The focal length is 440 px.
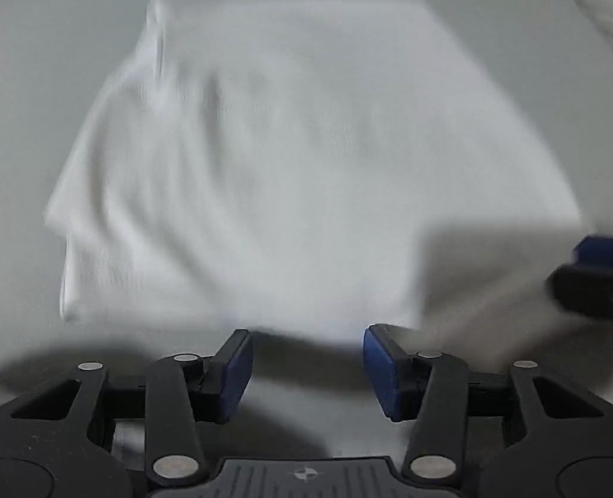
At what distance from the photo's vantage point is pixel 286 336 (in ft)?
0.51

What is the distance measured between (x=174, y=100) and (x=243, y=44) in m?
0.06

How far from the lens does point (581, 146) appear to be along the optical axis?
22.1 centimetres

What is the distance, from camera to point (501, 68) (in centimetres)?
26.2

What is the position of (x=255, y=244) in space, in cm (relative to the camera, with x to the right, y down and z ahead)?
(-1.9, -0.2, 16.1)

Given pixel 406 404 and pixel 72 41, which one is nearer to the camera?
pixel 406 404

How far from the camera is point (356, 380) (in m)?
0.15

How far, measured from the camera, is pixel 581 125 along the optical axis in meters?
0.23

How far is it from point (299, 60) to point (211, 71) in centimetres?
4.7

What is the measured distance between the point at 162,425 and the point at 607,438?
0.08 m

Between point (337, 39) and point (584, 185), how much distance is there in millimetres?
164

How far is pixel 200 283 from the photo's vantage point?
0.511 ft

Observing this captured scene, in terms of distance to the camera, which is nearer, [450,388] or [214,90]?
[450,388]

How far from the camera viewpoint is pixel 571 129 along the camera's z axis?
22.9 cm

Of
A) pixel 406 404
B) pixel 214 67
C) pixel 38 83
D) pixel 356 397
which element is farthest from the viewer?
pixel 38 83

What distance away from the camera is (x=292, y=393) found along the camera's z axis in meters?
0.15

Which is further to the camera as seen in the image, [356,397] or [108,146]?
[108,146]

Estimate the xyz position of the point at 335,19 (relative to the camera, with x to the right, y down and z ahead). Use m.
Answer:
(0.018, -0.145, 0.255)

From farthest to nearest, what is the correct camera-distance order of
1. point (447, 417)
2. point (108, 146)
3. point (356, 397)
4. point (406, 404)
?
point (108, 146)
point (356, 397)
point (406, 404)
point (447, 417)

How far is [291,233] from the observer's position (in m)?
0.16

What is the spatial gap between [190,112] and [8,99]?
177 mm

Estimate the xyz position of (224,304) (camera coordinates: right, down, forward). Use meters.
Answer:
(-0.029, 0.020, 0.156)

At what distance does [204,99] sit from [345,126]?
0.07 meters
